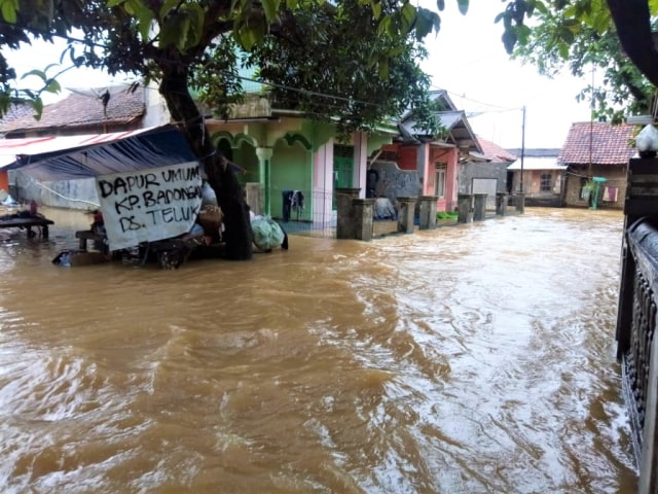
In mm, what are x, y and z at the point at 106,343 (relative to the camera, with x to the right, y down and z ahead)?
(-2116, 914, 4793)

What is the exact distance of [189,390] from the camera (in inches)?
149

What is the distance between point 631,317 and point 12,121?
25539 mm

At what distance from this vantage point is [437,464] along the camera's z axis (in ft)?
9.66

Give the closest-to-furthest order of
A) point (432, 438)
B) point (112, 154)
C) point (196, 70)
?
point (432, 438) < point (112, 154) < point (196, 70)

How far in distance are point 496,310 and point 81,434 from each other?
4.92 metres

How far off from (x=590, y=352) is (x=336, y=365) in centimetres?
252

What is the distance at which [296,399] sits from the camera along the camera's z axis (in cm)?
368

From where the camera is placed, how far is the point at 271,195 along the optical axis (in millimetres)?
15539

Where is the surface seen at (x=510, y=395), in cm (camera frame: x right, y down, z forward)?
(140, 114, 388)

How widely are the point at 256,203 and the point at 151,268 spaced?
3.78 metres

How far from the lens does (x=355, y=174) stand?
1689cm

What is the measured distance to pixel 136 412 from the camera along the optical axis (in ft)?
11.3

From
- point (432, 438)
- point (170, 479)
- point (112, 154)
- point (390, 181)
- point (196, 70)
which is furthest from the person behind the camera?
point (390, 181)

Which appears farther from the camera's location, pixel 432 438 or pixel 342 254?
pixel 342 254

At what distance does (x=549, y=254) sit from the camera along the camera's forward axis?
11297 mm

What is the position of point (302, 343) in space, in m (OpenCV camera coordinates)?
(-0.26, 0.94, 4.93)

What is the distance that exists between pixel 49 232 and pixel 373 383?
1254 cm

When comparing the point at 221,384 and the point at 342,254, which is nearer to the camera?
the point at 221,384

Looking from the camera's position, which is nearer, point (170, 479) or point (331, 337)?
point (170, 479)

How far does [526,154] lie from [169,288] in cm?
3246

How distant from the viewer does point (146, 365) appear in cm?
424

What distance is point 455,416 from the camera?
3537 millimetres
